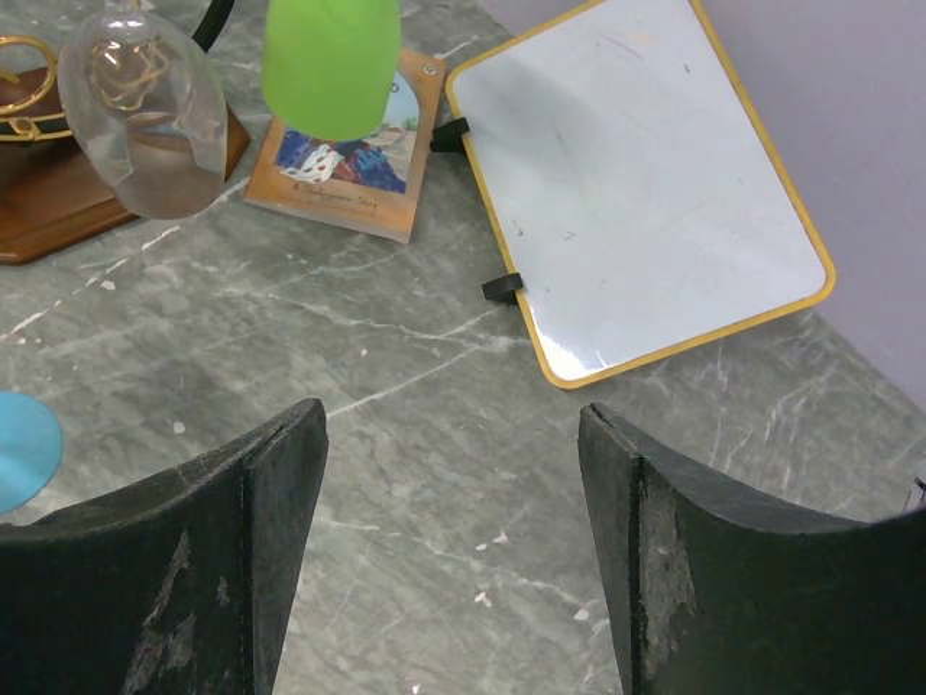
<question>To centre the white board at x=654, y=235 in view, should the wrist camera pan left or right?</question>
<answer>right</answer>
<question>With 12 o'clock as straight ahead, which is closer to the direction of the white board at x=654, y=235 for a viewer at the camera looking where it looks: 3 o'clock or 9 o'clock?</question>
<answer>3 o'clock</answer>
